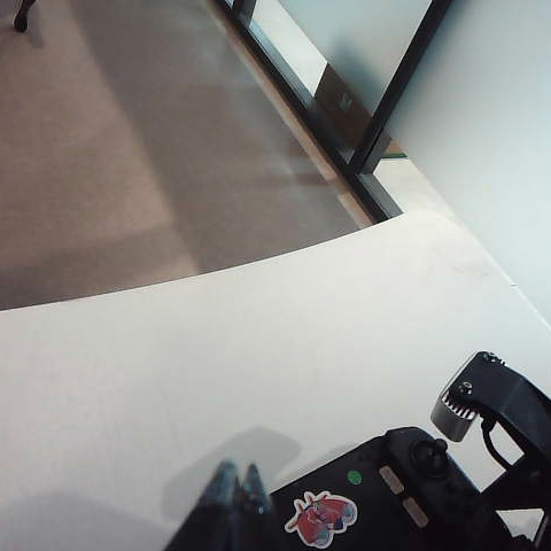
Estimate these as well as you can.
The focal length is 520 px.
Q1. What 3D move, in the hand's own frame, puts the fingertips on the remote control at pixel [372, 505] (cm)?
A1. right 6.4, down 23.1, forward 17.4

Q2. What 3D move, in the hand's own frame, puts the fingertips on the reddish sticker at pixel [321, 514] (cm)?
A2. right 2.9, down 22.3, forward 16.0

